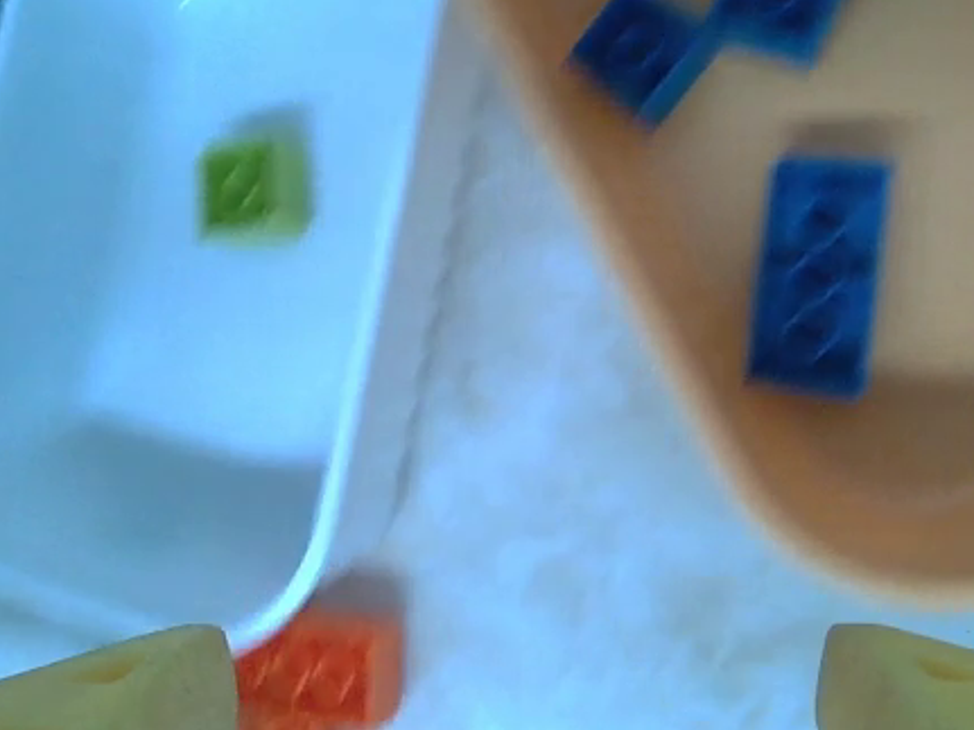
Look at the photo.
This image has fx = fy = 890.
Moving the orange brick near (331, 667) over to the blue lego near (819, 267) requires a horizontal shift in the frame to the right.
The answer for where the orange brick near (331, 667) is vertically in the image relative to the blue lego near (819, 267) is down.
